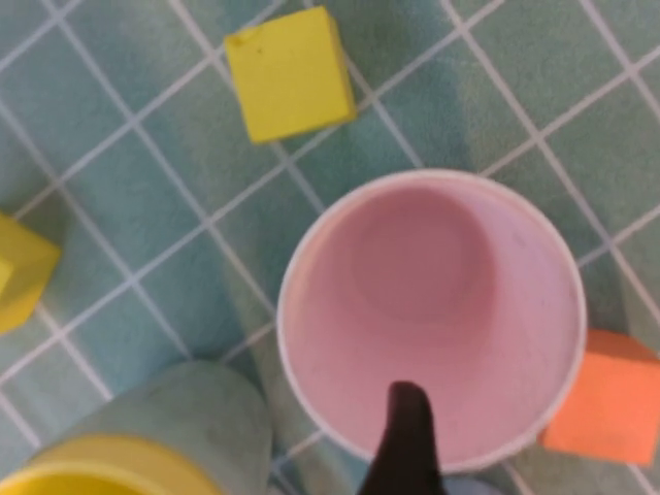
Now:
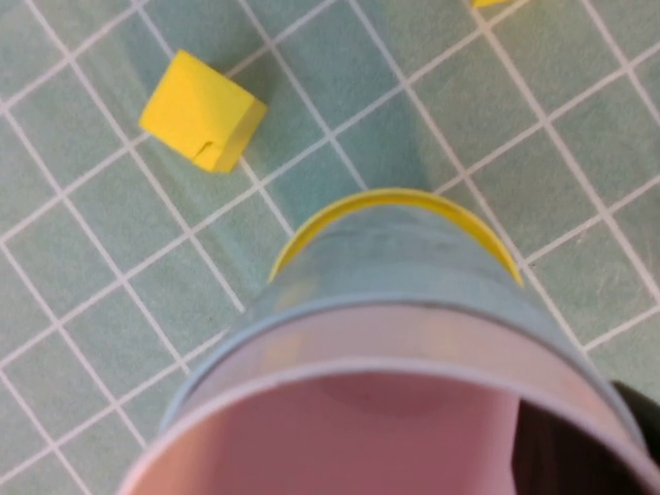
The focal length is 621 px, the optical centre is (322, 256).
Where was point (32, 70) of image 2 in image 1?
out of view
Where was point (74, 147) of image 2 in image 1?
out of view
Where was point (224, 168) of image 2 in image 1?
[10, 324]
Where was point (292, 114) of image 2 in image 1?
[89, 257]
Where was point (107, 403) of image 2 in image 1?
out of view
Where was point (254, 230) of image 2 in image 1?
[59, 381]
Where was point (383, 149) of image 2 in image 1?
[190, 293]
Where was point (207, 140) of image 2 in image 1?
out of view
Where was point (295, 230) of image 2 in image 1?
[103, 381]
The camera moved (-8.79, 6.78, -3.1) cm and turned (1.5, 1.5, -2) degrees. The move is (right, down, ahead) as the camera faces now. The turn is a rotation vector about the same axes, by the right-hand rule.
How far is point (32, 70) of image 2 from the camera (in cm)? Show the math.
In image 1: out of view, so can't triangulate
Depth ~ 29.1 cm
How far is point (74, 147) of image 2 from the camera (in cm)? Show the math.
In image 1: out of view, so can't triangulate
Depth ~ 29.4 cm
